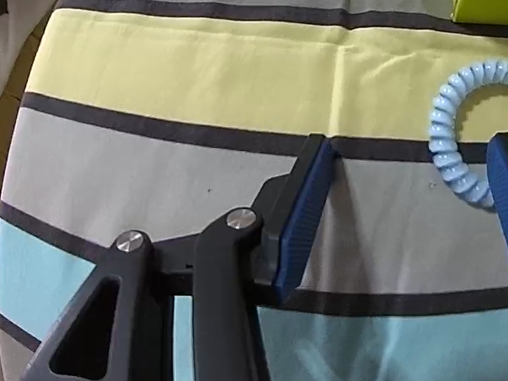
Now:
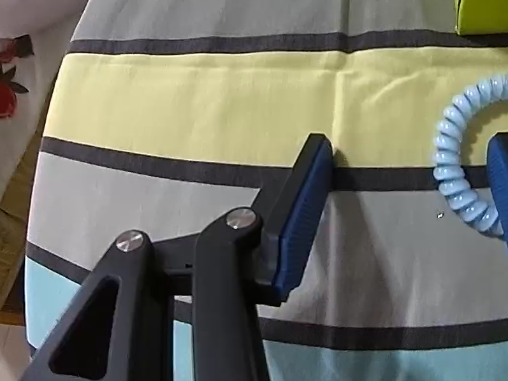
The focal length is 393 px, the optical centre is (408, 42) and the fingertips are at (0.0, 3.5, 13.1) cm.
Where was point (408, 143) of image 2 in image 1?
[405, 116]
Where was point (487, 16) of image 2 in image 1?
[483, 6]
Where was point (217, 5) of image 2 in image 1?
out of view
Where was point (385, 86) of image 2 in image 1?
[384, 62]
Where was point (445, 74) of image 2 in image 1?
[440, 56]
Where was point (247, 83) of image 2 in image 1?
[248, 50]
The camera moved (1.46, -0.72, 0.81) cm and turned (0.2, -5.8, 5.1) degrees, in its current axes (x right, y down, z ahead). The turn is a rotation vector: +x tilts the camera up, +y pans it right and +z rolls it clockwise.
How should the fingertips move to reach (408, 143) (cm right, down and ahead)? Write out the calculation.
Match in image 1: (405, 116)
Lens distortion: small
Without the rotation = (405, 116) rotated by (-0.2, 5.8, -5.1) degrees = (452, 116)
Parallax in x = 452 − 408 = 44 px
Pixels from centre = 452 − 408 = 44 px
Depth = (focal length × move right − pixels from centre × move ahead) / parallax = (393 × 1.46 − 44 × 0.81) / 44 = (573.78 − 35.64) / 44 = 538.14 / 44 = 12.2 cm
Right of the camera = (x − centre x) × depth / focal length = (408 − 408) × 12.2 / 393 = 0.0 cm
Down from the camera = (y − centre y) × depth / focal length = (143 − 42) × 12.2 / 393 = 3.1 cm
Offset = (right, down, depth) − fingertips = (0.0, 3.1, 12.2) − (0.0, 3.5, 13.1) = (0.0, -0.4, -0.9) cm
Between the fingers? yes
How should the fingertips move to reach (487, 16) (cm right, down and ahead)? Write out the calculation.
Match in image 1: (483, 6)
Lens distortion: small
Without the rotation = (483, 6) rotated by (-0.2, 5.8, -5.1) degrees = (522, -2)
Parallax in x = 522 − 487 = 35 px
Pixels from centre = 522 − 408 = 114 px
Depth = (focal length × move right − pixels from centre × move ahead) / parallax = (393 × 1.46 − 114 × 0.81) / 35 = (573.78 − 92.34) / 35 = 481.44 / 35 = 13.8 cm
Right of the camera = (x − centre x) × depth / focal length = (487 − 408) × 13.8 / 393 = 2.8 cm
Down from the camera = (y − centre y) × depth / focal length = (16 − 42) × 13.8 / 393 = -0.9 cm
Offset = (right, down, depth) − fingertips = (2.8, -0.9, 13.8) − (0.0, 3.5, 13.1) = (2.8, -4.4, 0.7) cm
Between the fingers? no
